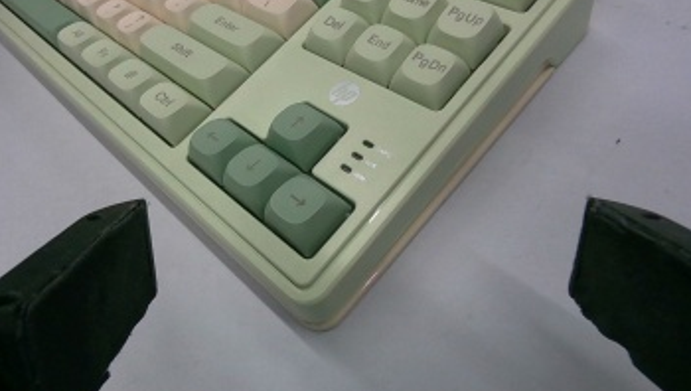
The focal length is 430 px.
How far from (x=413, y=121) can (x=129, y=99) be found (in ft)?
0.334

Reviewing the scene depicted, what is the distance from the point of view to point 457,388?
111 mm

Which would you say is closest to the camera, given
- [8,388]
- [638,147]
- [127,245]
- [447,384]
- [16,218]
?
[8,388]

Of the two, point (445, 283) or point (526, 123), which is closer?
point (445, 283)

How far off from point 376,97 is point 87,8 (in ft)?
0.470

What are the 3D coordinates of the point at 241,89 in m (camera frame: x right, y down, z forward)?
(-0.036, -0.036, 0.144)

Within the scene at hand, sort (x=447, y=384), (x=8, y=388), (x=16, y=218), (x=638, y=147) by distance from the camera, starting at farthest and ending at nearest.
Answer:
(x=16, y=218), (x=638, y=147), (x=447, y=384), (x=8, y=388)

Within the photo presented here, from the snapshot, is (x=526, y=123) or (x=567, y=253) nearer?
(x=567, y=253)

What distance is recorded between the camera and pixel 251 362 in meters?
0.122

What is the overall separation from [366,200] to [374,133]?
22mm

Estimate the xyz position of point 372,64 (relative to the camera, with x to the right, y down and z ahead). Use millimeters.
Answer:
(8, -41, 134)

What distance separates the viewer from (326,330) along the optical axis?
4.85 inches

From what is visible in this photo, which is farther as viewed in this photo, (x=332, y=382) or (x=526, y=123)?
(x=526, y=123)

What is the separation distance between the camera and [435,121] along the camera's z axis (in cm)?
12.4

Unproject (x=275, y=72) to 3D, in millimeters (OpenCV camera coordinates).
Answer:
(-24, -43, 146)

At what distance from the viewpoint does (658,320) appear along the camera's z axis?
0.071 m

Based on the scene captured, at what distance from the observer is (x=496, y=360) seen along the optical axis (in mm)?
113

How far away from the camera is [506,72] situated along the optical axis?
0.423ft

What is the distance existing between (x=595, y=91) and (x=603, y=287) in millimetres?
97

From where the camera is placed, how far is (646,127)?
0.465 feet

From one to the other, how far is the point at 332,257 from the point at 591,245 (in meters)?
0.057

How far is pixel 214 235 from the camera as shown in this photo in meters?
0.125

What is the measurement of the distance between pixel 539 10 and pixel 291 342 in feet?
0.415
